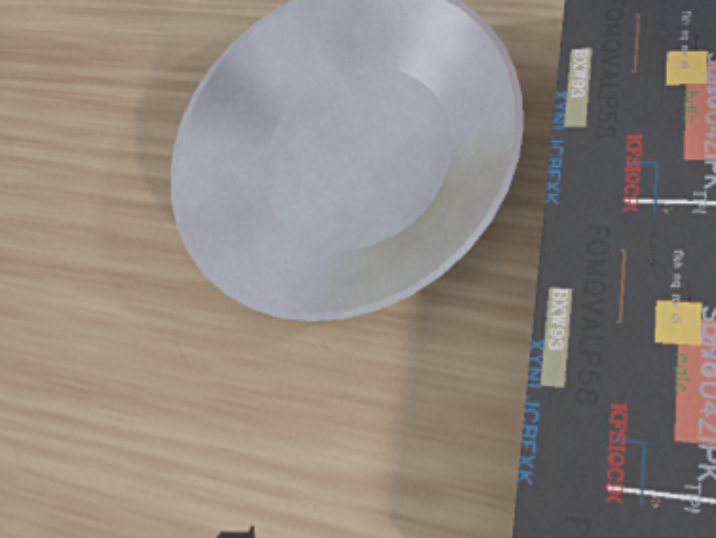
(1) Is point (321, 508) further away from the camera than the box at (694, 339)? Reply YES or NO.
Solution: YES
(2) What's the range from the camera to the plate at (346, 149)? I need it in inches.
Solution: Approximately 12.7 in.
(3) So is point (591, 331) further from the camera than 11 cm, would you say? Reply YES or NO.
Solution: YES
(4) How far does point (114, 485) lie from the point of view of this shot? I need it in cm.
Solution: About 32.2 cm from the camera.
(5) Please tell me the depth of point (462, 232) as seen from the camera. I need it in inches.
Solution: Around 10.8 in.
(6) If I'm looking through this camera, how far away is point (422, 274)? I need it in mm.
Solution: The depth is 274 mm.
